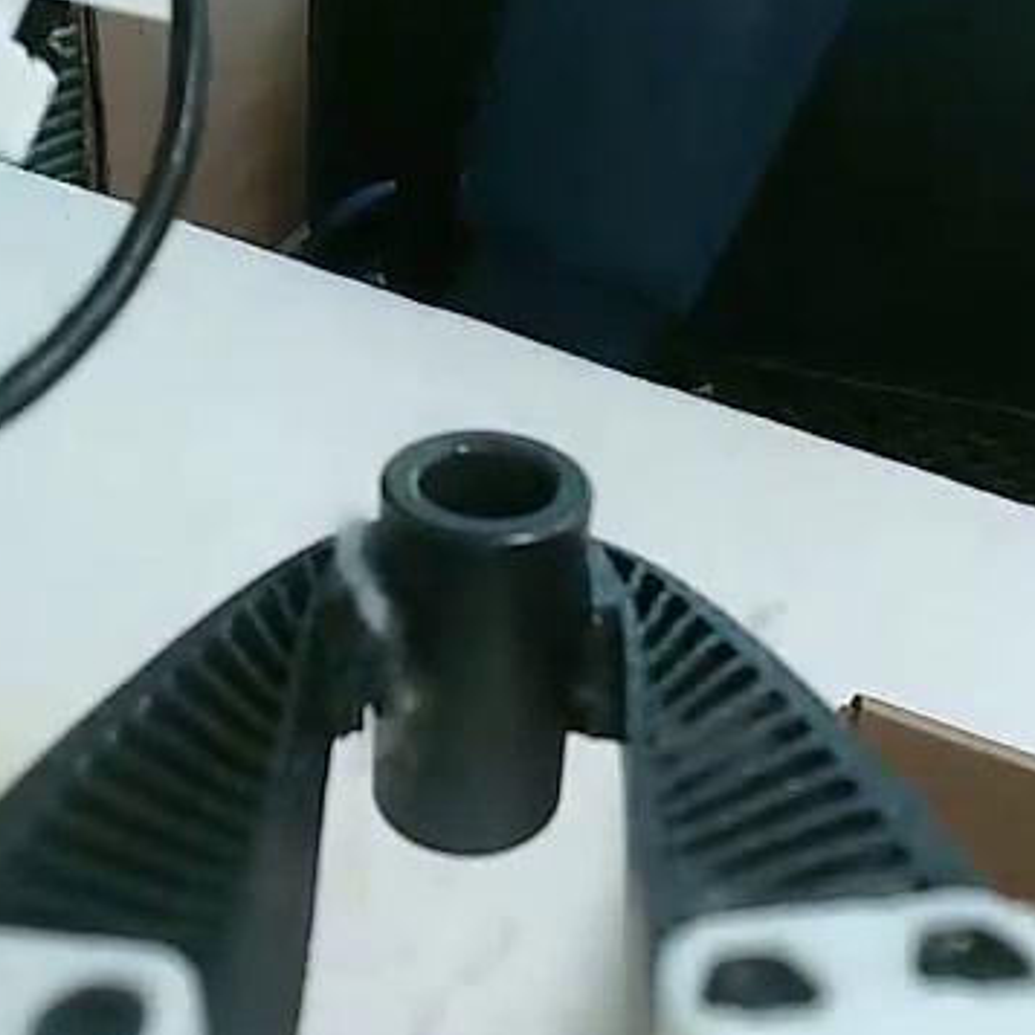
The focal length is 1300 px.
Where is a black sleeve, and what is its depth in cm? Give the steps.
Position in the image: (482, 636)
Opposite edges: (446, 433), (520, 843)
Apparent size = √((520 − 446)² + (843 − 433)²) = 417 px
Physical size ≈ 4.1 cm
Distance = focal length × physical size ÷ apparent size = 1300 × 4.1 ÷ 417 = 12.8 cm
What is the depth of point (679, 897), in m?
0.084
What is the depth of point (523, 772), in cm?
12.6
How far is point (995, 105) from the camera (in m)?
0.628
